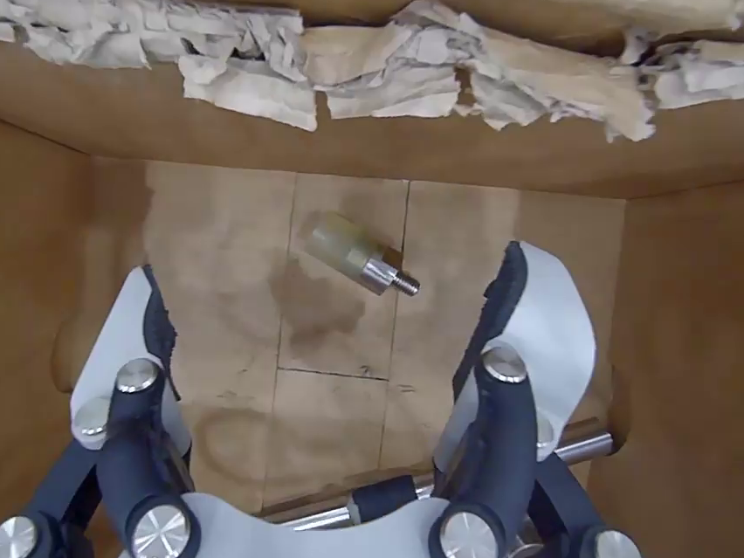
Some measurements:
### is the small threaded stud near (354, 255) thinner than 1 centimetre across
no

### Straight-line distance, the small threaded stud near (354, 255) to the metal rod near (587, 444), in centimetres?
I get 16.0 centimetres.

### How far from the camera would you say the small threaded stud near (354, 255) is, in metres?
It's 0.211 metres away.

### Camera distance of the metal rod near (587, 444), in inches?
It's 8.2 inches away.

